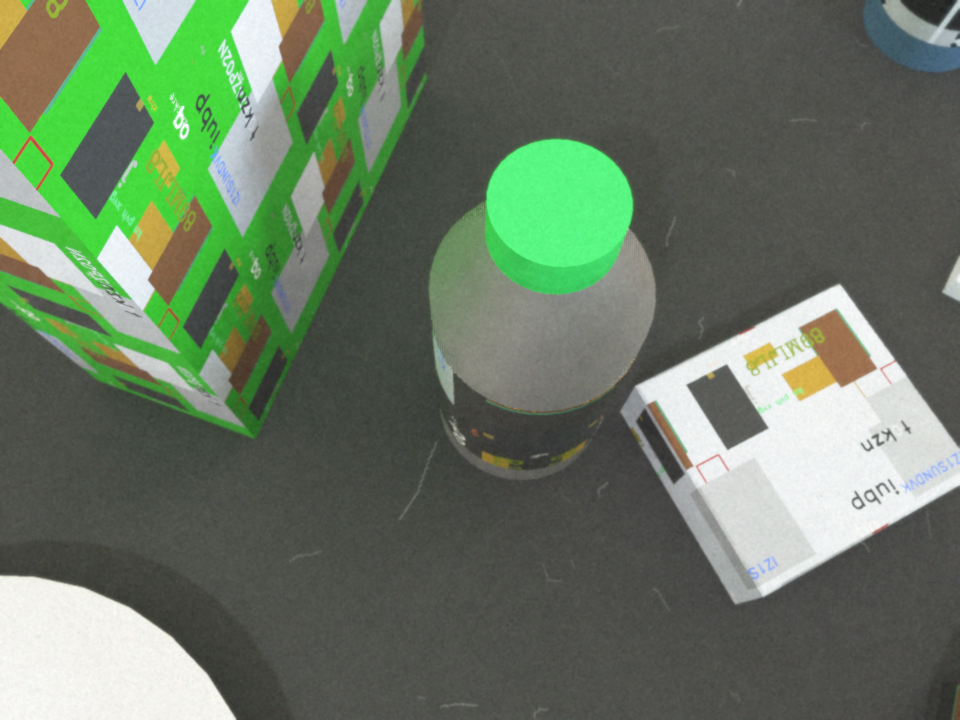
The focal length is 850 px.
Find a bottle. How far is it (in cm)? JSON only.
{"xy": [538, 310], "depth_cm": 18.7}
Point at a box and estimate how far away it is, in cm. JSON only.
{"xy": [791, 443], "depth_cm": 26.6}
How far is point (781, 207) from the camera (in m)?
0.329
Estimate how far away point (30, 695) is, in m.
0.258
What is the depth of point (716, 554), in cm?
27.2
